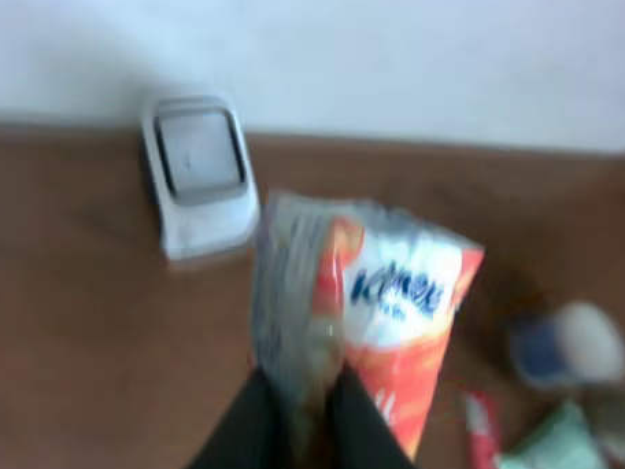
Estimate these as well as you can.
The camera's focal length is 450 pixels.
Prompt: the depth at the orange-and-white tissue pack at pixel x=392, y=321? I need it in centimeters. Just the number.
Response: 8.9

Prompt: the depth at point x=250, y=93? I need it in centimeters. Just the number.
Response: 45.8

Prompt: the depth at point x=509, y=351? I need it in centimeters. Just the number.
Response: 53.7

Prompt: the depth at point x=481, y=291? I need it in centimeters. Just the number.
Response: 56.1

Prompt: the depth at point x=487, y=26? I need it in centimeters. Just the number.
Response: 44.4

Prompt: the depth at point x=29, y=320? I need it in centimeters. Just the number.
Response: 35.2

